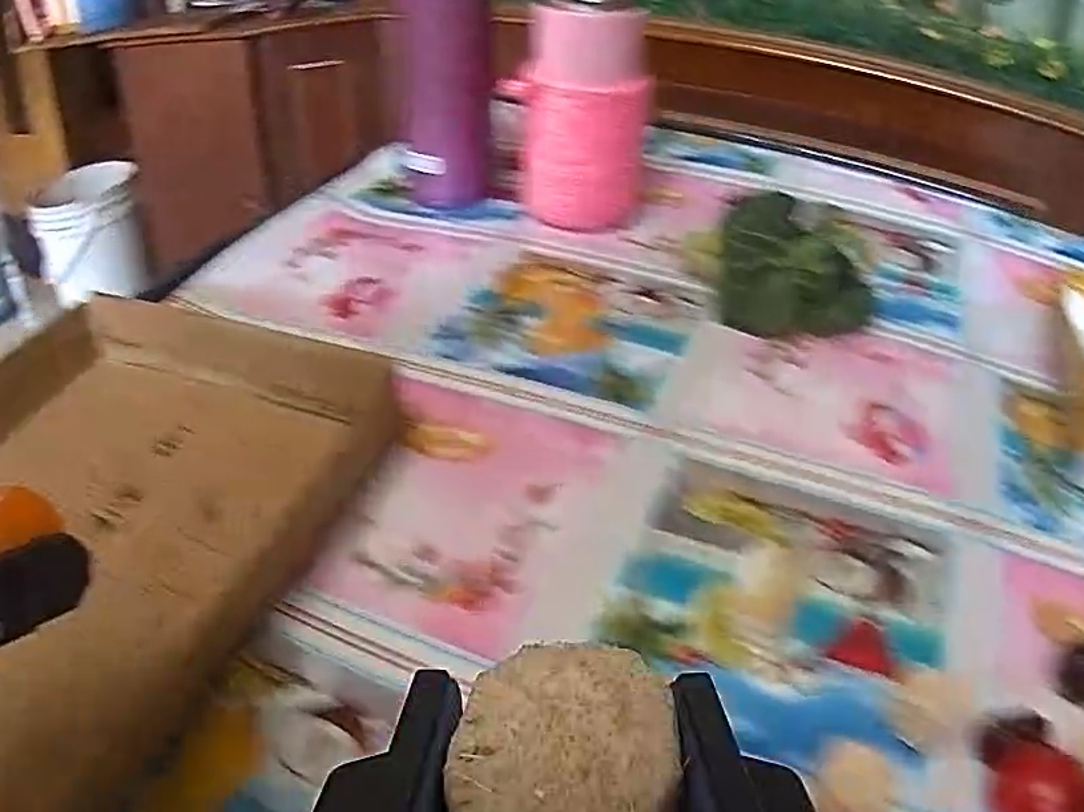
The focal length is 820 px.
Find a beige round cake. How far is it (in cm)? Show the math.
Pixel: (563, 772)
Endpoints: (444, 770), (680, 770)
Size in pixels = 680 − 444 = 236 px
Physical size ≈ 2.9 cm
Distance = focal length × physical size / size in pixels = 820 × 2.9 / 236 = 10.1 cm
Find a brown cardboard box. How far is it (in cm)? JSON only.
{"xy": [201, 448], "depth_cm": 34.1}
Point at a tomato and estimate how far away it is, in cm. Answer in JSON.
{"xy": [1035, 784], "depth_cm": 20.6}
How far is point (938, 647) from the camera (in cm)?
27.3
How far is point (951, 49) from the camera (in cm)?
106.5
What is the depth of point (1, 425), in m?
0.343
